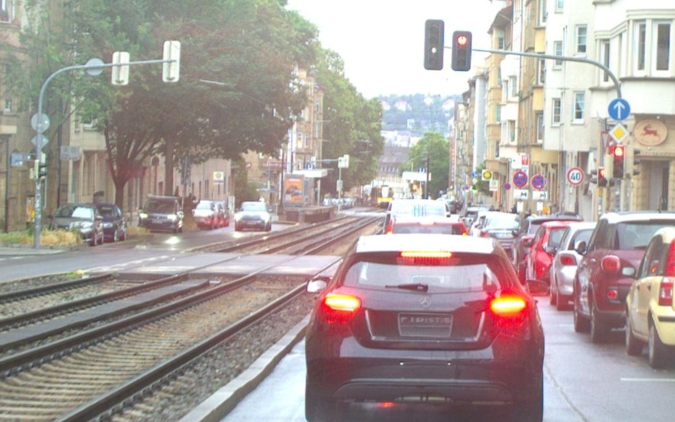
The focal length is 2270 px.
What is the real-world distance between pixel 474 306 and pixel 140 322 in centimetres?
1413

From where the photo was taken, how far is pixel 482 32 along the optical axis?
58.1 m

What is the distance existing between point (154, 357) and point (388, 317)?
8.67 metres

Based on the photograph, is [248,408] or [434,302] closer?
[434,302]

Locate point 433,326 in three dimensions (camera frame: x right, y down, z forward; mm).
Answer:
(677, 804, 15916)

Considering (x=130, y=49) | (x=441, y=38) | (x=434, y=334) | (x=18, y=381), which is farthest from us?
(x=130, y=49)

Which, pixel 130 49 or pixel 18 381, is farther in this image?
pixel 130 49

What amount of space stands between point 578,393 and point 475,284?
396cm

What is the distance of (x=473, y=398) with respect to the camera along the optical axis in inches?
625

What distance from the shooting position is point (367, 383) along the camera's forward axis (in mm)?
15895

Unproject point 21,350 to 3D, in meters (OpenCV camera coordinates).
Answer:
(-3.34, 1.47, 24.22)

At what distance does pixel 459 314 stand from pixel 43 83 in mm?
60610

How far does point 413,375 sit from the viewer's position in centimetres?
1592

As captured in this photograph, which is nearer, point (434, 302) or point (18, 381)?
point (434, 302)

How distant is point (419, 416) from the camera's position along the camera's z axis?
15994mm

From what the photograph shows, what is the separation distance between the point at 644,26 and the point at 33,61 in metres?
20.9

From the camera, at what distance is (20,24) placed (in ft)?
248

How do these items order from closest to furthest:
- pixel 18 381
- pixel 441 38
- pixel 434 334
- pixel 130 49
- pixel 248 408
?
pixel 434 334 < pixel 248 408 < pixel 18 381 < pixel 441 38 < pixel 130 49

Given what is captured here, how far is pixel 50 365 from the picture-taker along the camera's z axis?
2222cm

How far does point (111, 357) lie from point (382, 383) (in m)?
8.64

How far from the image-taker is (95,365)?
2294 centimetres

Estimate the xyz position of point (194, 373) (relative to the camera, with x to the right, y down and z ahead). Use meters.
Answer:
(-1.37, 1.54, 21.73)

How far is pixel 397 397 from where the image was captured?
16.0 meters
